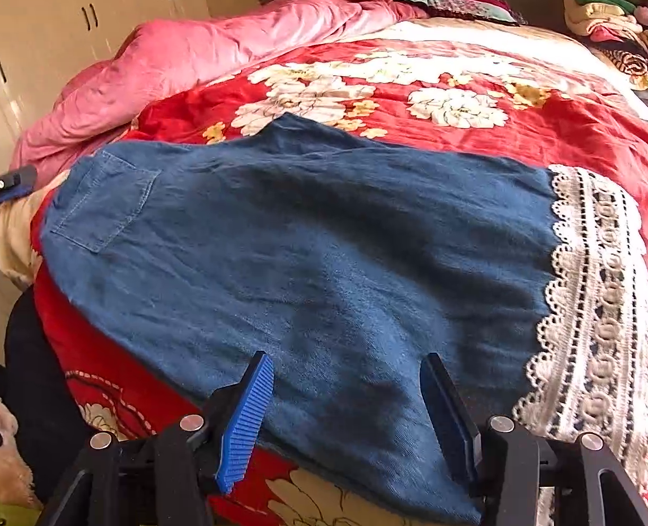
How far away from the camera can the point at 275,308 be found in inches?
6.34

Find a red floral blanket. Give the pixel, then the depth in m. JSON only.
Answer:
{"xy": [455, 79], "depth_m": 0.346}

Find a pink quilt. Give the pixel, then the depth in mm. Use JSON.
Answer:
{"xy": [191, 53], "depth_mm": 532}

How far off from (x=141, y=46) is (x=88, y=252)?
1.648 feet

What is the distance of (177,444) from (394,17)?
1467 mm

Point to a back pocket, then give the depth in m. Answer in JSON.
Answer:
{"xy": [111, 206], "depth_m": 0.253}

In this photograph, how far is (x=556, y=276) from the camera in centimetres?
12.3

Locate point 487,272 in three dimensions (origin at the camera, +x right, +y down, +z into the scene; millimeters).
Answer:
(75, 4, 136)

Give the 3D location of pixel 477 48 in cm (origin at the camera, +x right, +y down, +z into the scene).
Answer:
(30.8, -45.4, 51.4)

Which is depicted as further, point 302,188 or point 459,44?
point 459,44

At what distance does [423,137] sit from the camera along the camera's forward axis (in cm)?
26.0

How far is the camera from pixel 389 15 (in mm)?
972

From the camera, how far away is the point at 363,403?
12.4 cm

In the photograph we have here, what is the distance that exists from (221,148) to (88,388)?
24.1 cm

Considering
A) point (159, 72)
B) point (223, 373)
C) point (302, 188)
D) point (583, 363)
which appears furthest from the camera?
point (159, 72)

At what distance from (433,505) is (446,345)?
6.9 centimetres

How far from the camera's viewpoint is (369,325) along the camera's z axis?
0.458 feet

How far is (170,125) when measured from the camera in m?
0.431

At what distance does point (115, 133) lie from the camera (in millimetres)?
557

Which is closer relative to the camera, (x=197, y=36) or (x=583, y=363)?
(x=583, y=363)
